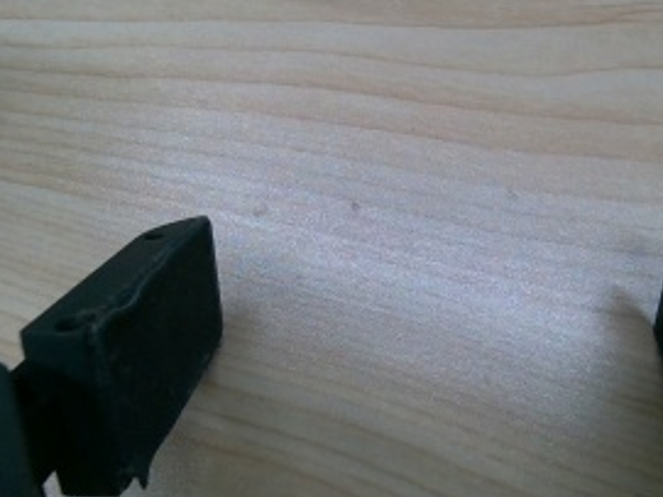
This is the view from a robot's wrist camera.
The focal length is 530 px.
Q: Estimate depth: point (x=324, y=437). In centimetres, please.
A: 9.3 centimetres
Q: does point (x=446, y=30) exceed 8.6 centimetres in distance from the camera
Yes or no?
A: Yes
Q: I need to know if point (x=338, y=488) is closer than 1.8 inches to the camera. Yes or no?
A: No
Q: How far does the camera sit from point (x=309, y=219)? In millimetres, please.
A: 112 millimetres
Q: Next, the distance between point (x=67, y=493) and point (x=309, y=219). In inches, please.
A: 2.4 inches
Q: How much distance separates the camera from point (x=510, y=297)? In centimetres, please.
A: 10.0 centimetres
